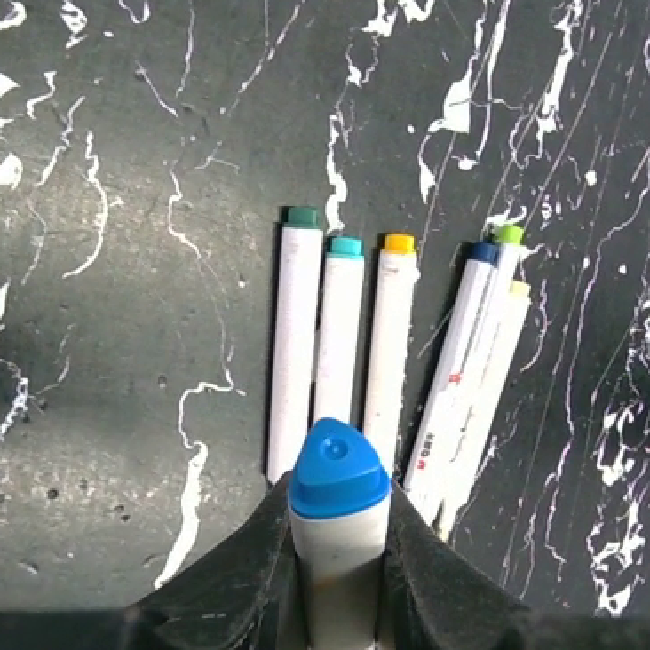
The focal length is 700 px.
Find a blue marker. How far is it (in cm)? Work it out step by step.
Location: (341, 482)
Opposite edges: (301, 559), (380, 559)
Size in pixels = 380 - 301 = 79 px
Physical size: about 1.1 cm
Distance = focal length * physical size / size in pixels = 700 * 1.1 / 79 = 9.7 cm
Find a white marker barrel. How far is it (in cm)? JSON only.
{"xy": [396, 276], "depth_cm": 24.4}
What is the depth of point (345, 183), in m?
0.24
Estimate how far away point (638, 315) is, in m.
0.34
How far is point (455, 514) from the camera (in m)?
0.29
